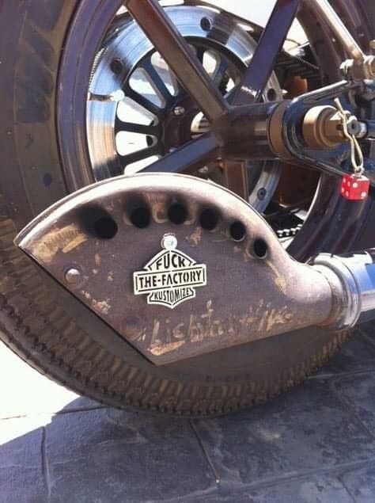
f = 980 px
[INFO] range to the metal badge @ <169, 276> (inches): 37
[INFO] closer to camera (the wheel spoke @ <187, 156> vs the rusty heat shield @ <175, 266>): rusty heat shield
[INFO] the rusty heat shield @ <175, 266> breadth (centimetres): 18
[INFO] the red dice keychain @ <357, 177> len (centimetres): 12
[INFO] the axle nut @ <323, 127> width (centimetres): 5
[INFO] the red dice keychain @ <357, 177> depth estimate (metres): 1.13
